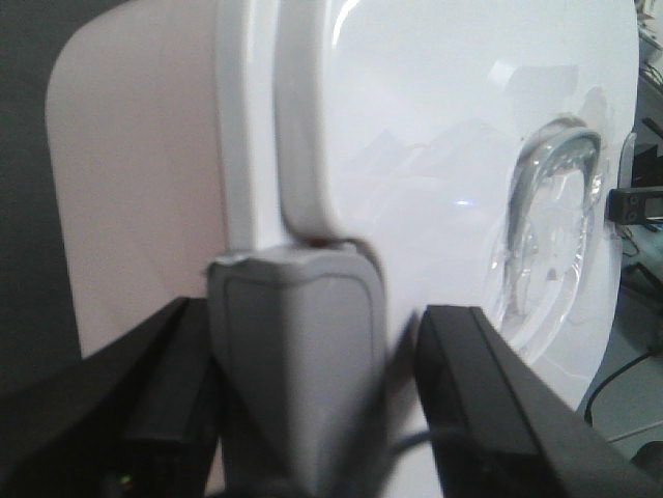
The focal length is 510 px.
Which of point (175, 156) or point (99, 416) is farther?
point (175, 156)

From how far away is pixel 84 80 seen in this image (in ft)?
0.399

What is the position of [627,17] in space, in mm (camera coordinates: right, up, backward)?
(131, 90, -224)

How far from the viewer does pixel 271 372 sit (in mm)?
87

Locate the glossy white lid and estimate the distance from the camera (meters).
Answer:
(414,134), 0.112 meters

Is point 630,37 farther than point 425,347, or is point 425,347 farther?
point 630,37

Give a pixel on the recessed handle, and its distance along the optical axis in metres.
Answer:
[550,219], 0.197 metres

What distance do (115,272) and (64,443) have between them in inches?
2.88

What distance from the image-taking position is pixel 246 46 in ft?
0.288

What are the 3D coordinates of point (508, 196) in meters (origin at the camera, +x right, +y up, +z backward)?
(0.057, 0.009, -0.158)

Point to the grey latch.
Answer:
(294, 352)

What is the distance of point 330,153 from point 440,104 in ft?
0.129

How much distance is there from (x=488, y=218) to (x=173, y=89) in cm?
9.4

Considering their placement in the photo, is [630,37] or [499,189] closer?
[499,189]

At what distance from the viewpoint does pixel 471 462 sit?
74mm

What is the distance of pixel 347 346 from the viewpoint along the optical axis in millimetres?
93

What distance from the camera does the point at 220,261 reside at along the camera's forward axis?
89 mm

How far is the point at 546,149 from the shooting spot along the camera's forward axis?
0.170m

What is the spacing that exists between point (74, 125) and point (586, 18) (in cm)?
16.6

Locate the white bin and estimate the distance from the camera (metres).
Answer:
[135, 176], 0.114 metres

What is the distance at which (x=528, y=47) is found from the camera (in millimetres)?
149
